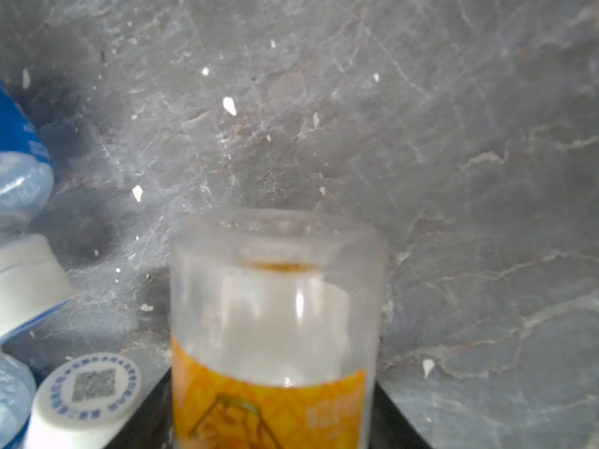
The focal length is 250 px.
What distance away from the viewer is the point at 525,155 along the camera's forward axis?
0.327 ft

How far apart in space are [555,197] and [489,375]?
0.069 m

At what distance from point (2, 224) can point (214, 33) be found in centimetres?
9.5

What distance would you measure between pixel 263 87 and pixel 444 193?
7.7 centimetres

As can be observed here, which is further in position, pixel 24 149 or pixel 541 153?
pixel 541 153

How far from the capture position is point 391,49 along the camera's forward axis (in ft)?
0.304

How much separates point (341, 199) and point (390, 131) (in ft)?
0.094

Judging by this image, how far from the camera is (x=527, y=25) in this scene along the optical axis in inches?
3.66

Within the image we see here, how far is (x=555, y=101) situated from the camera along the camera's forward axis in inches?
3.82

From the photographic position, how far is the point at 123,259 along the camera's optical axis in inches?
4.00

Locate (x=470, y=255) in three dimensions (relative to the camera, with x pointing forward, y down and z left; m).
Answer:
(0.105, 0.011, -0.064)

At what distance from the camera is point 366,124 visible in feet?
0.315

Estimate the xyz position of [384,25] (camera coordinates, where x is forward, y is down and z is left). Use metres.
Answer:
(0.091, -0.065, -0.029)

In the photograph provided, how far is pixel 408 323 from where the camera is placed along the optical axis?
10.9 centimetres

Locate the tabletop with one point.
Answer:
[470,156]

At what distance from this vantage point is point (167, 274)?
4.06 inches

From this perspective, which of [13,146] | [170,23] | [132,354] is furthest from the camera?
[132,354]

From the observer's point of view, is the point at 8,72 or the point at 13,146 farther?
the point at 8,72

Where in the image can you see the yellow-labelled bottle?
(276, 303)
